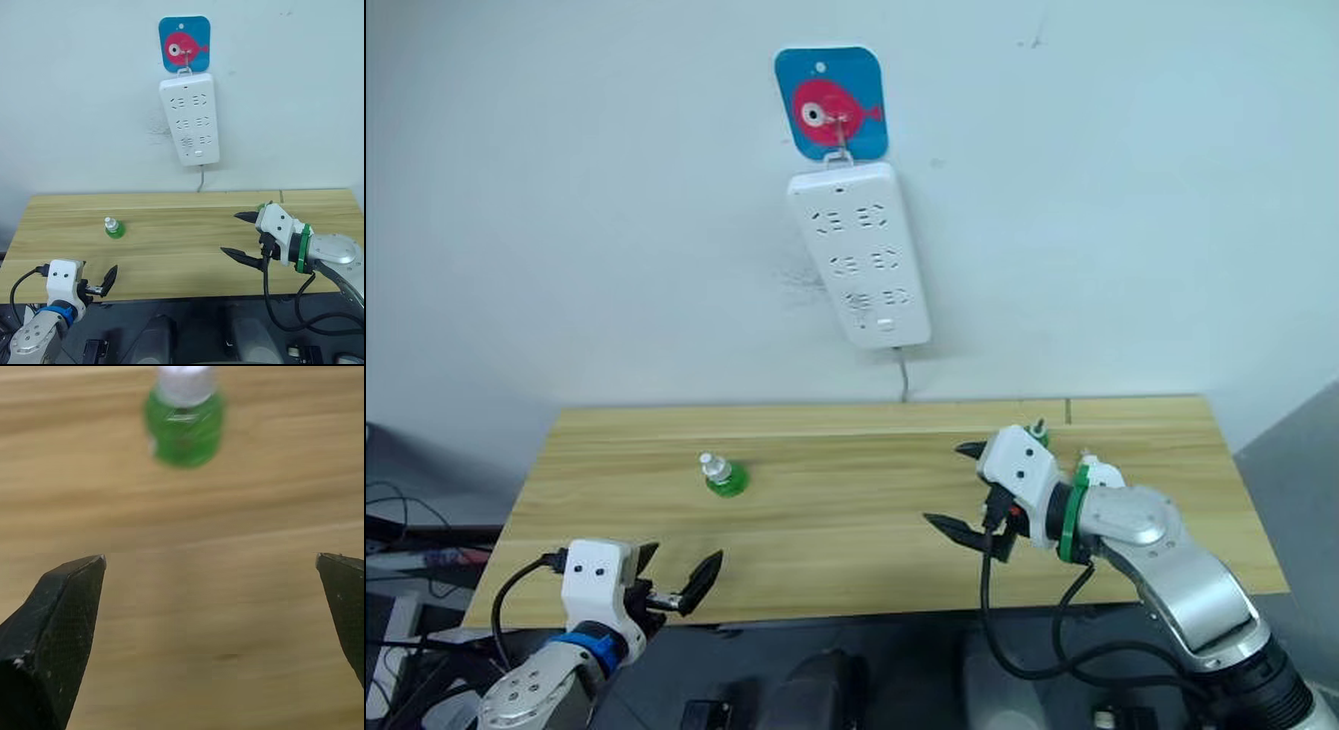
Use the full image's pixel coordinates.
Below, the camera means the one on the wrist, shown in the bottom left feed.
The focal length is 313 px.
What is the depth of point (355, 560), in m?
0.09
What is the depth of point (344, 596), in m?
0.08
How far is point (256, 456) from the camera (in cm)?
19.3
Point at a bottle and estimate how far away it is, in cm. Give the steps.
Location: (185, 421)
Edge pixels: (144, 409), (222, 409)
Apparent span = 222 - 144 = 78 px
Actual span ~ 4.1 cm
Depth = focal length * actual span / apparent span = 313 * 4.1 / 78 = 16.5 cm
